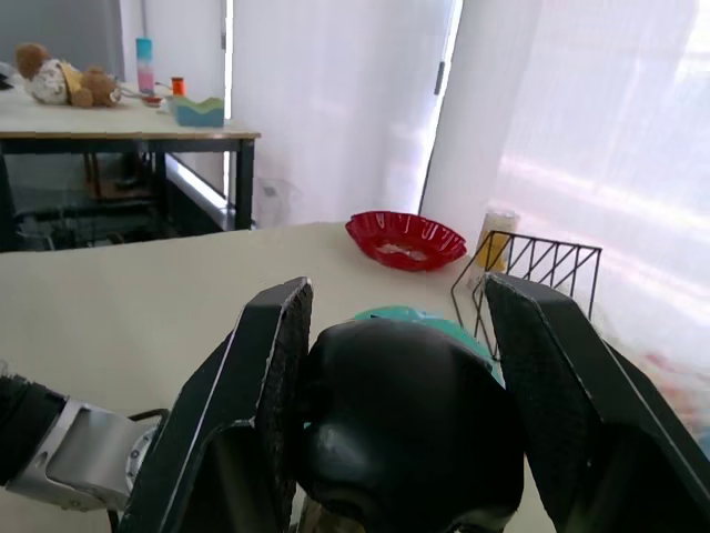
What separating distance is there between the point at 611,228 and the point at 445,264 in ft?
0.984

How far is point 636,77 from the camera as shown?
71.1 centimetres

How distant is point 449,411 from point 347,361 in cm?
2.0

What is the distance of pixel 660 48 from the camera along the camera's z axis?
2.229 ft

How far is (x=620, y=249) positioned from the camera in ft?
2.496

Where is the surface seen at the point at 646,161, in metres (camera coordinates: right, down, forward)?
(0.484, -0.170, 0.715)

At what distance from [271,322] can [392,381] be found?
0.023 metres

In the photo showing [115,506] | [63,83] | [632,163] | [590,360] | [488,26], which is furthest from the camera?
[63,83]

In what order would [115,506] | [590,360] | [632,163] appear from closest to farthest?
[590,360], [115,506], [632,163]

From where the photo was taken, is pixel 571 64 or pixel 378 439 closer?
pixel 378 439

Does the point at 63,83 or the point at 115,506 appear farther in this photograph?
the point at 63,83

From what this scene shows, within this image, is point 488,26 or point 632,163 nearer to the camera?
point 632,163

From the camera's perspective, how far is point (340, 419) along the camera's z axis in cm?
7.1

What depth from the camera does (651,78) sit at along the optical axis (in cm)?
69.4

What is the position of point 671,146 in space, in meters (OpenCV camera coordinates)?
(0.503, -0.188, 0.682)

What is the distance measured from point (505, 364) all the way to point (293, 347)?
0.142 ft

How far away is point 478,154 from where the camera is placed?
3.214ft

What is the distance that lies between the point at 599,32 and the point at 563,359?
892 millimetres

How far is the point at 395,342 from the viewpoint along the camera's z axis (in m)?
0.083

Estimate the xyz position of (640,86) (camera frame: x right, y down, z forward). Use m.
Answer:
(0.471, -0.293, 0.708)

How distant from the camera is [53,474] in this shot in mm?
269

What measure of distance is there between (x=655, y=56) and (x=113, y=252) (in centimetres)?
96.0

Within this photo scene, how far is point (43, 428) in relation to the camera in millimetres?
275
